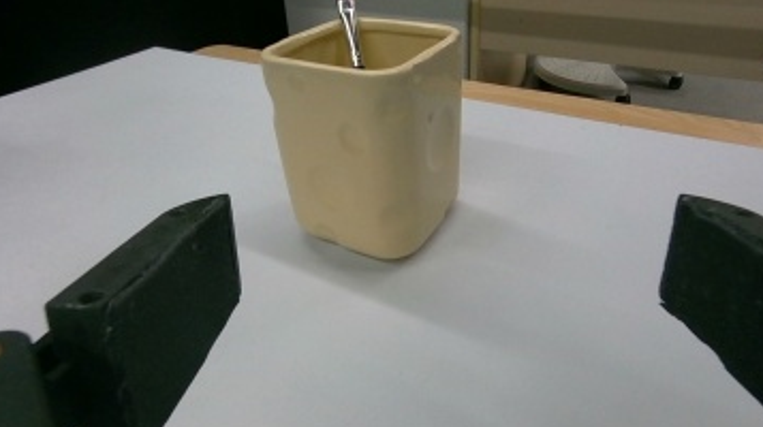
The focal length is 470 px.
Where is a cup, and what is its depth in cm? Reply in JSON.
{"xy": [366, 133], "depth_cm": 20.3}
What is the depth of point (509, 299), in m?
0.225
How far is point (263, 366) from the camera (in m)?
0.200
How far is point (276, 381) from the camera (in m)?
0.194
